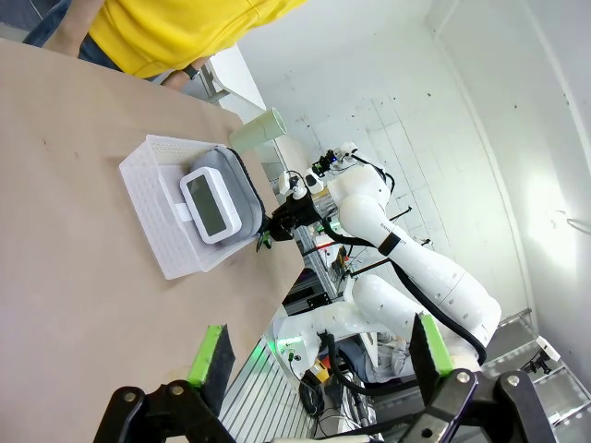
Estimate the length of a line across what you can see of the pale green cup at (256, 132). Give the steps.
Physical size ≈ 7.7 cm
Edges: (250, 121), (262, 144)
Size in pixels = sqrt((262 - 250)^2 + (144 - 121)^2) = 26 px
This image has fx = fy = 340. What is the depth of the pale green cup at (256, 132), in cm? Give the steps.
Depth = focal length * physical size / size in pixels = 340 * 7.7 / 26 = 100.7 cm
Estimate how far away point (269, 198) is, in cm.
109.1
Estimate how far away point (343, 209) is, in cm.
76.0
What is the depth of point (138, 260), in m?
0.435
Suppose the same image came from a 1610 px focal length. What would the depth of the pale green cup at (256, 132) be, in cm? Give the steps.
Depth = focal length * physical size / size in pixels = 1610 * 7.7 / 26 = 476.8 cm
